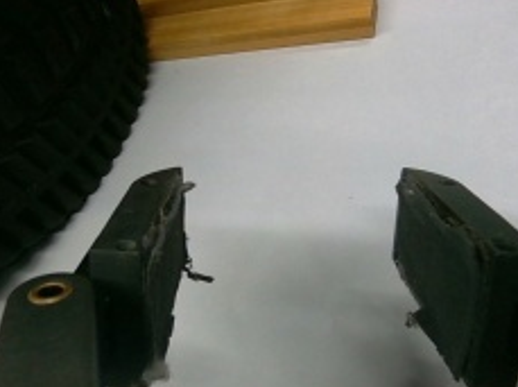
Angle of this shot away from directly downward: 41°
